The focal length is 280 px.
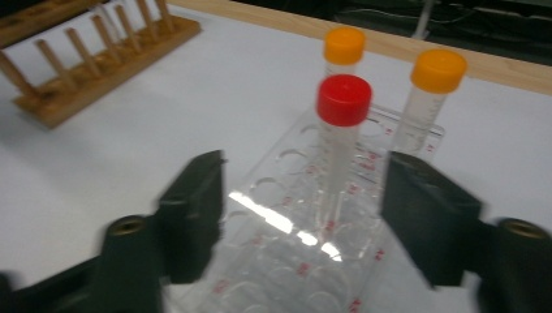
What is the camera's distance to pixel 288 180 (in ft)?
0.50

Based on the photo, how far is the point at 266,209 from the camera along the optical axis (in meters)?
0.14

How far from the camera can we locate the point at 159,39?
379 mm

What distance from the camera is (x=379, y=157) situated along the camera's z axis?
0.510 ft

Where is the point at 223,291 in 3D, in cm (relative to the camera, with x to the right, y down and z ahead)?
(-2.1, 5.5, 11.5)

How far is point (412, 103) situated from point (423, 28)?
163.0 cm

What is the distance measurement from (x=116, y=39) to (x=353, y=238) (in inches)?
15.81

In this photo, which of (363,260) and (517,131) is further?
(517,131)

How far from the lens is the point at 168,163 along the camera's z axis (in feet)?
0.84

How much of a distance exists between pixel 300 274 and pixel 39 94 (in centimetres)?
35.7

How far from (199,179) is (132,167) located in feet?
0.69

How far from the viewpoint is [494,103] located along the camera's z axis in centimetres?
27.8

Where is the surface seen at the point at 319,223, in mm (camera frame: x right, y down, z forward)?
(21, 32, 133)

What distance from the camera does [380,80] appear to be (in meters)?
0.31

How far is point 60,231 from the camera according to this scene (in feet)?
0.71

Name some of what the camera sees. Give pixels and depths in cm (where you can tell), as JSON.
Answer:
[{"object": "clear rack", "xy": [306, 240]}, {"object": "red-capped tube", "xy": [339, 140], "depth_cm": 11.4}]

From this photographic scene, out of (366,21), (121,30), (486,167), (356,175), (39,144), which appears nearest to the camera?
(356,175)

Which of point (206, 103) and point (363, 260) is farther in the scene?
point (206, 103)
